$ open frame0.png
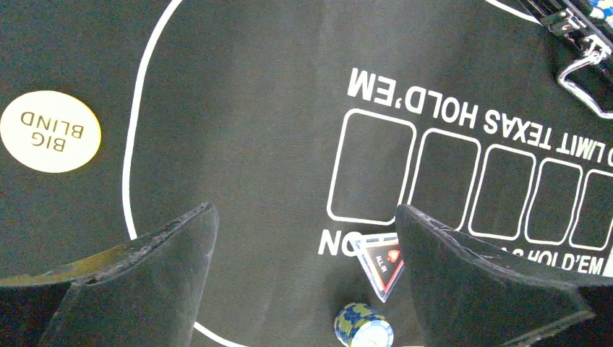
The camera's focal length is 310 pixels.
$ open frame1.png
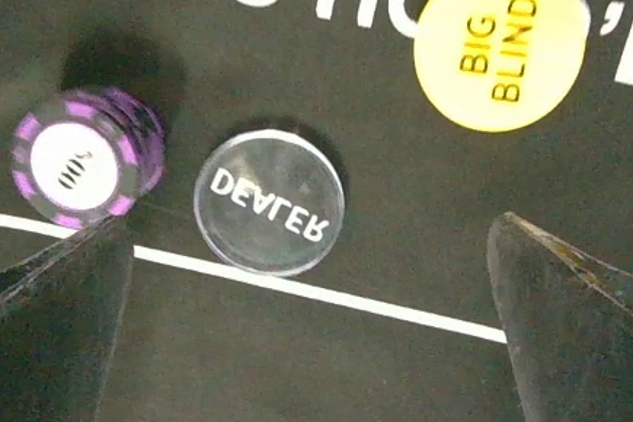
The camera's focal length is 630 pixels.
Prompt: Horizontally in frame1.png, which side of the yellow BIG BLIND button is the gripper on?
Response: left

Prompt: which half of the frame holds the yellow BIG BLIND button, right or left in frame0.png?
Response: left

